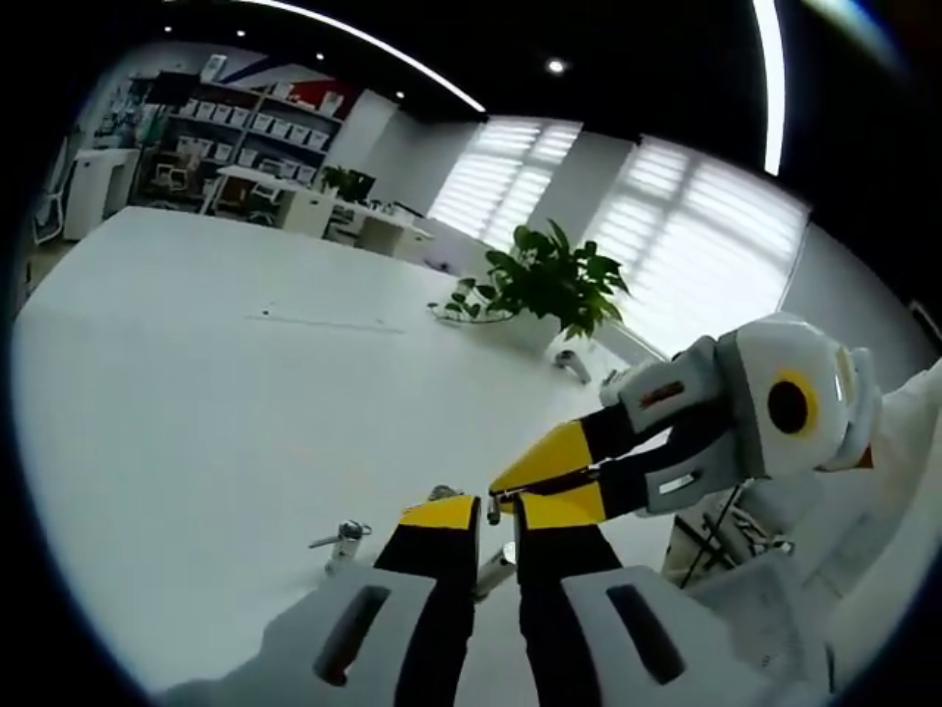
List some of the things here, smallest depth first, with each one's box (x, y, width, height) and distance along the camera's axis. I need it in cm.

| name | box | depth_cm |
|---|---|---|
| green potted plant | [428, 219, 200, 132] | 77.8 |
| white window blind | [587, 138, 221, 218] | 188.9 |
| white desk | [200, 165, 228, 91] | 218.9 |
| white storage box | [287, 125, 24, 19] | 305.1 |
| white window blind | [428, 118, 152, 132] | 326.8 |
| white storage box | [296, 165, 20, 21] | 353.1 |

